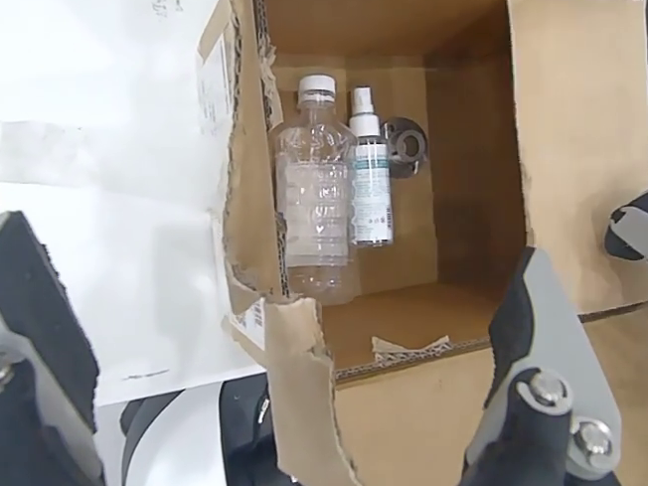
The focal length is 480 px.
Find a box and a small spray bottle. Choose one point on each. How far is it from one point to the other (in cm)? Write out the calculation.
Box: pixel (471, 136), depth ~ 45.2 cm
Small spray bottle: pixel (371, 164), depth ~ 38.7 cm
Offset in the image plane ~ 11.5 cm
Depth offset = 45.2 - 38.7 = 6.5 cm
Distance = sqrt(offset in the image plane**2 + depth offset**2) = sqrt(11.5**2 + 6.5**2) = 13.2 cm
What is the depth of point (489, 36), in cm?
40.3
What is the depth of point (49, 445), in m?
0.071
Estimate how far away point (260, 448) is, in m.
0.807
